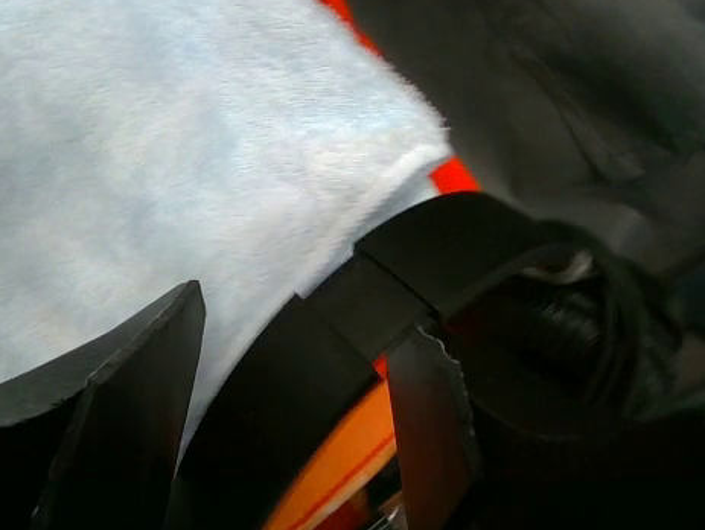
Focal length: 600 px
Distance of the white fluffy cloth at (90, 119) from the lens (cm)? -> 15.9 cm
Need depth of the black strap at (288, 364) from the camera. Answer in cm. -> 13.6 cm
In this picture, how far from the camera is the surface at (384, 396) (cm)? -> 22.5 cm
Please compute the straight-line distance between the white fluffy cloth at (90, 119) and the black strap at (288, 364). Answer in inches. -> 3.5 in
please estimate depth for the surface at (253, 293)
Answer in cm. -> 16.8 cm
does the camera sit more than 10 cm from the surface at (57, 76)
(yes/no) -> yes
